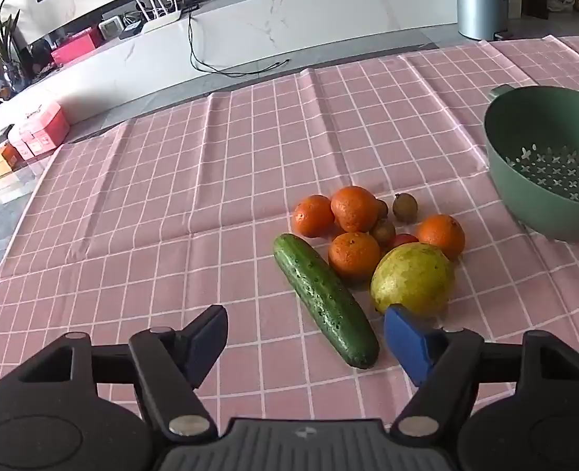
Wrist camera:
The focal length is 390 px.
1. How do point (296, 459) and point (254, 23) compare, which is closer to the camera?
Point (296, 459) is closest.
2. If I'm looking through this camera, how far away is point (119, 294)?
The depth is 16.1 inches.
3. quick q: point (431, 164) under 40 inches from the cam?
yes
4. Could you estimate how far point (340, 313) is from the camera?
Somewhere near 11.7 inches.
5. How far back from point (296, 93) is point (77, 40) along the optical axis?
Approximately 39.4 inches.
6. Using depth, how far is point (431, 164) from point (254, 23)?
About 57.6 inches, straight-line.
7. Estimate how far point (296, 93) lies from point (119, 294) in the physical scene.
Looks like 16.0 inches.
